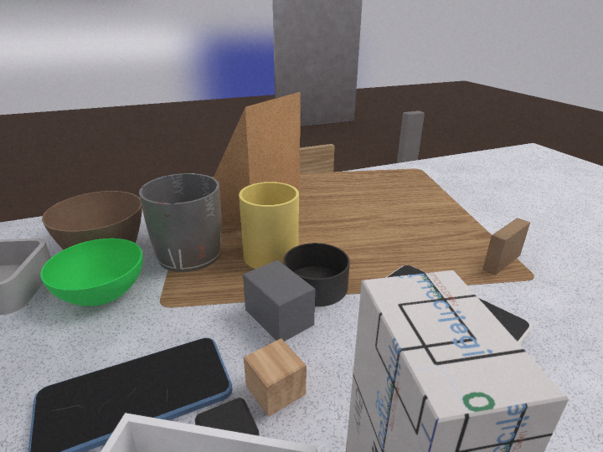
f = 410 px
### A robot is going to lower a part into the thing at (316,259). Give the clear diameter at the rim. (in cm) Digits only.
7

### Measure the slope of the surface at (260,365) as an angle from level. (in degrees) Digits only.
1

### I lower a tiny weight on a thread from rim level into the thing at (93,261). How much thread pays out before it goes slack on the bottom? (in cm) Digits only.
4

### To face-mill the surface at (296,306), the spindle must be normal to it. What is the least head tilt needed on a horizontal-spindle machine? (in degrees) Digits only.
0

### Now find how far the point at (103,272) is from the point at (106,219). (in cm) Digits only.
12

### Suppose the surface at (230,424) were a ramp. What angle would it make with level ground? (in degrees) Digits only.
0

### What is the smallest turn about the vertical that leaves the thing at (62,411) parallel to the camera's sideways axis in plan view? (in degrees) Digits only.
25

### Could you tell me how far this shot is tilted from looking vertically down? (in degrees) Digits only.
61

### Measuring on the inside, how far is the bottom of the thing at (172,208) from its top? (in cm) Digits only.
9

